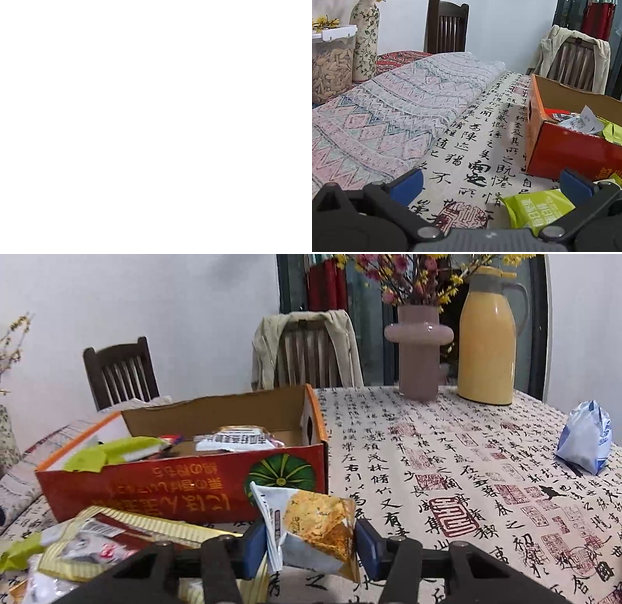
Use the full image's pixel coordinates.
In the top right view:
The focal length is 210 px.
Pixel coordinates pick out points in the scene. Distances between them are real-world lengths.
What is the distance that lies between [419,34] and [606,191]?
0.868 m

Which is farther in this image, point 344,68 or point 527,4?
point 527,4

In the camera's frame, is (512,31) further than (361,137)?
Yes

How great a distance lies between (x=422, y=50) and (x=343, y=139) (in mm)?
727

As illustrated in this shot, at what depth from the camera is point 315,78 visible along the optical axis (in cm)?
28.0

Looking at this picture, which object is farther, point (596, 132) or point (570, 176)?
point (596, 132)

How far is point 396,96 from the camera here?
1.145 feet

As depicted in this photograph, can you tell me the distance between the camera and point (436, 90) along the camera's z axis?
40.2cm

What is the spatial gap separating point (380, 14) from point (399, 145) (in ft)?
1.681

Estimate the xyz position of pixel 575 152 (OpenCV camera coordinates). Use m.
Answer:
(0.115, 0.029, 0.206)

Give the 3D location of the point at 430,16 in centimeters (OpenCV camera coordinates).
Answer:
(-16.5, -45.5, 81.0)

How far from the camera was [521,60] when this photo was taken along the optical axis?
1842mm

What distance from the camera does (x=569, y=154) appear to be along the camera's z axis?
209mm

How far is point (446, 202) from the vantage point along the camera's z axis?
7.42 inches

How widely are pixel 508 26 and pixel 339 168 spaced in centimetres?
183.6

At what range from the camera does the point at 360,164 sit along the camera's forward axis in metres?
0.203

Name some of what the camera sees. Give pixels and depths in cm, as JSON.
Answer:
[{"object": "red cardboard box", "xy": [595, 156], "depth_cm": 20.1}, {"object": "lime-green snack packet", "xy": [538, 209], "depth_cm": 16.0}, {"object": "calligraphy tablecloth", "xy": [472, 145], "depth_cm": 27.8}]

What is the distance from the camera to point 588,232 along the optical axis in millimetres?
53
